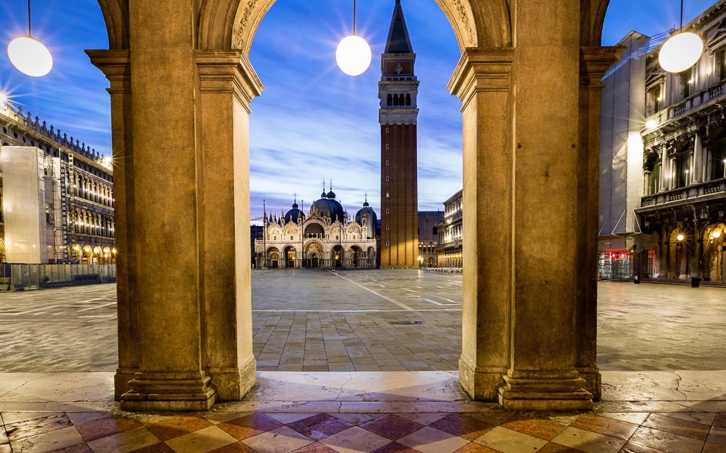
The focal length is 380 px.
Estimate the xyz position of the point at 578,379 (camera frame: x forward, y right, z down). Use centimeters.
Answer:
(378, 216, 152)

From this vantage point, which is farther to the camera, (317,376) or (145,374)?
(317,376)

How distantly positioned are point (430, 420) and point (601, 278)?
28774 mm

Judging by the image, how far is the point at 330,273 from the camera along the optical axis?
150ft

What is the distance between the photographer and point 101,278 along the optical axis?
89.6 feet

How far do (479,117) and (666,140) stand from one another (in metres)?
26.6

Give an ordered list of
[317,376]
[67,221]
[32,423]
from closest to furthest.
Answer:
[32,423] → [317,376] → [67,221]

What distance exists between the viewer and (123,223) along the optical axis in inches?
158

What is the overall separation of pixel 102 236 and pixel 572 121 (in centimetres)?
5922

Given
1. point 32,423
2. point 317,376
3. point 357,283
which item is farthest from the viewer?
point 357,283

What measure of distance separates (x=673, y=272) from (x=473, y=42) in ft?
88.9

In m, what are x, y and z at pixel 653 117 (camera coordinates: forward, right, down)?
(24.04, 18.92, -7.14)

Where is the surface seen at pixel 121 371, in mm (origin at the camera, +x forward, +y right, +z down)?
(4047, -2522, 1509)

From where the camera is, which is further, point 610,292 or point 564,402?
point 610,292

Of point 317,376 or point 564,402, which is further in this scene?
point 317,376

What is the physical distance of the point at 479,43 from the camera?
12.7 feet

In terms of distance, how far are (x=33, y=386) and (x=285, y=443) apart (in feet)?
11.1

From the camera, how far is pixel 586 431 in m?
3.33

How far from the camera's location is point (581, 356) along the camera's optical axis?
13.1 feet

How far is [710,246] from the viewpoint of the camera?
21420 mm

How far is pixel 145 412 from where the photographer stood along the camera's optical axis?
12.4 ft

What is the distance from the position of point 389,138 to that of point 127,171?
60057 millimetres

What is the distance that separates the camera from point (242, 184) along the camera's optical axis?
14.0 feet
